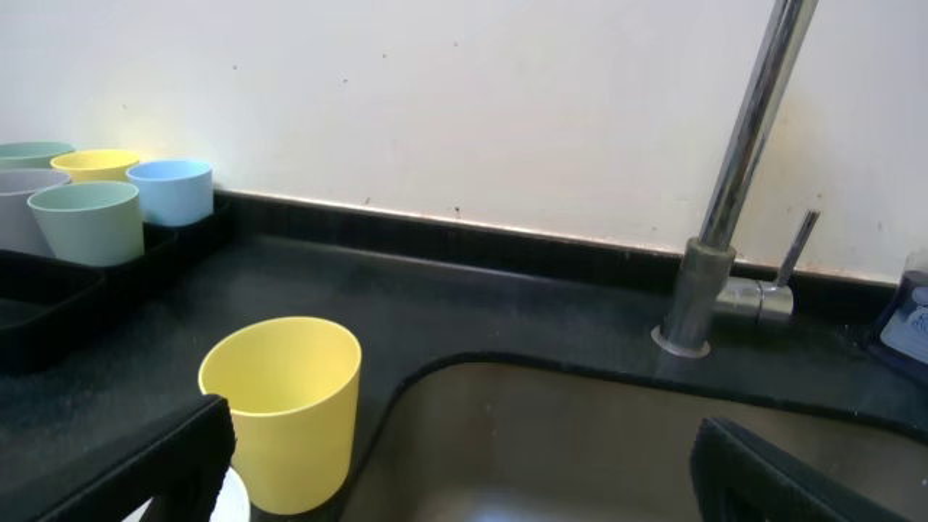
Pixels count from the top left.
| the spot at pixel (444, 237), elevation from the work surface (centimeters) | 3 |
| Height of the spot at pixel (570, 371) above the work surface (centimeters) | 0 |
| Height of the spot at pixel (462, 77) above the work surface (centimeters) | 19 |
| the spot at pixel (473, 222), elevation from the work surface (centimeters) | 5 |
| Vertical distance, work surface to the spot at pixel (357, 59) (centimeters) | 20 |
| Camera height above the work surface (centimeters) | 25 |
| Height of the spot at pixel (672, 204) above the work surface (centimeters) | 9 |
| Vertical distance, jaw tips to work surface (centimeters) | 17 |
